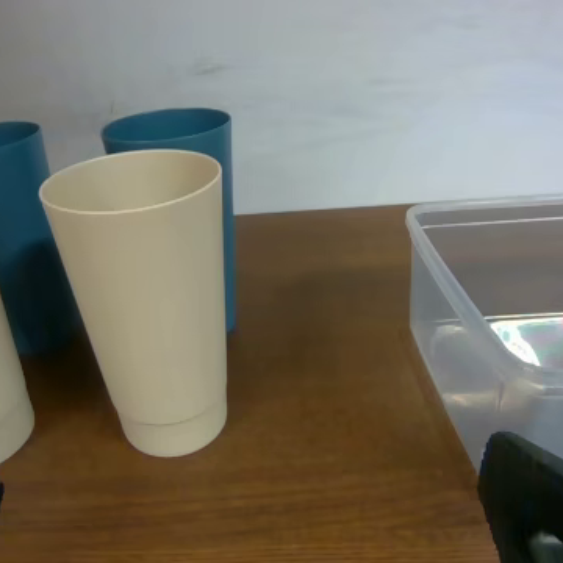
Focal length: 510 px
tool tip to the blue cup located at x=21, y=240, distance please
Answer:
Estimated at 31.2 cm.
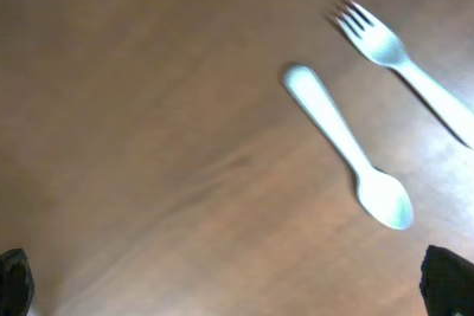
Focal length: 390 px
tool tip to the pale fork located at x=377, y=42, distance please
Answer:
Estimated at 25.3 cm.
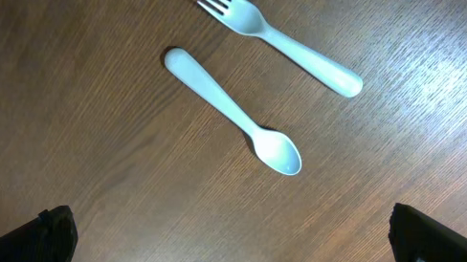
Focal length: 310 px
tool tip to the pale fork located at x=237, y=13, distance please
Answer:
Estimated at 19.3 cm.
